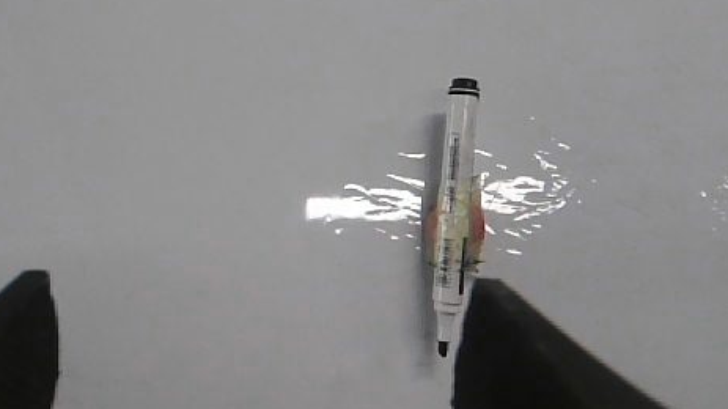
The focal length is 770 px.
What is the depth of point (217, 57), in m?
0.422
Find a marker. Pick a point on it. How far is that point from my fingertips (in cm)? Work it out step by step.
Where the fingertips would meet: pixel (257, 329), depth ≈ 11.6 cm
Marker: pixel (453, 257), depth ≈ 38.1 cm
Ahead = object depth - fingertip depth = 38.1 - 11.6 = 26.5 cm
Right of the fingertips ≈ 9.5 cm
Down from the fingertips ≈ 4.0 cm
Total distance = √(ahead² + right² + down²) = √(26.5² + 9.5² + 4.0²) = 28.4 cm
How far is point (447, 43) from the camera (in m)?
0.425
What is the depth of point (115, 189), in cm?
41.0
